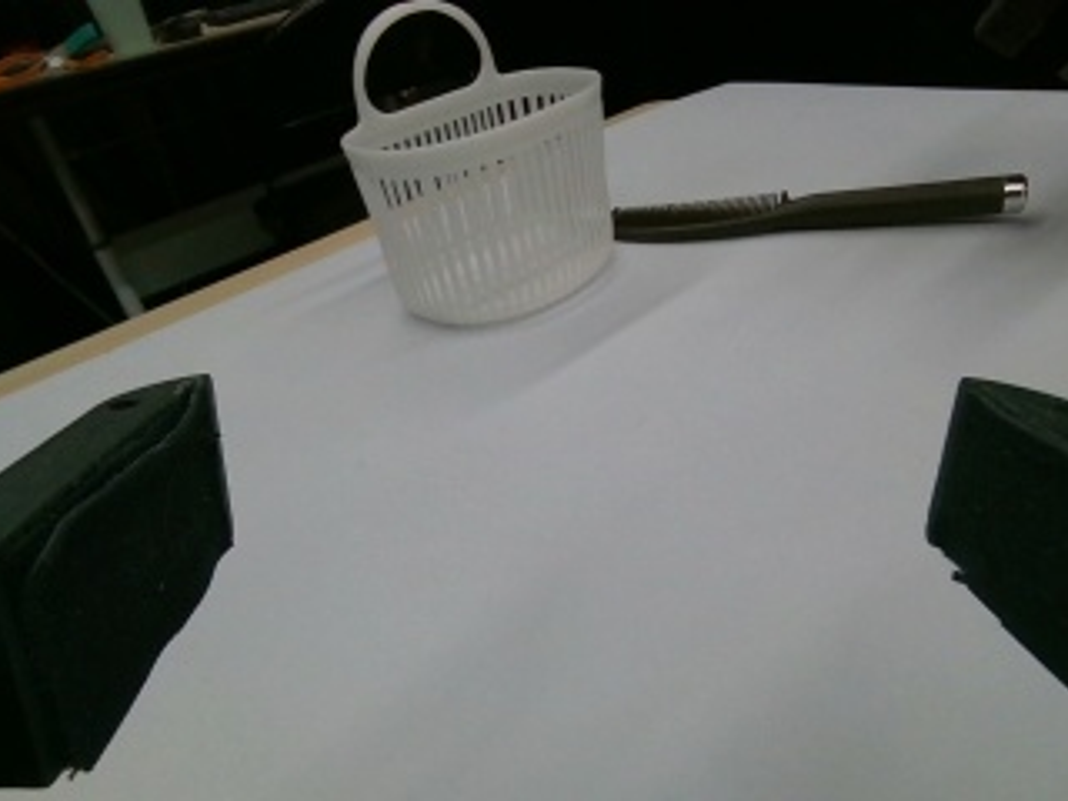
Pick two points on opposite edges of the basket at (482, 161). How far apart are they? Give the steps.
Actual size: about 12.2 cm
Edge pixels: (350, 169), (603, 149)
Size in pixels = sqrt((603 - 350)^2 + (169 - 149)^2) = 254 px
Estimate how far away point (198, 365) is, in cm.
39.1
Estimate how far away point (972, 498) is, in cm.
8.5
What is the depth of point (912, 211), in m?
0.37
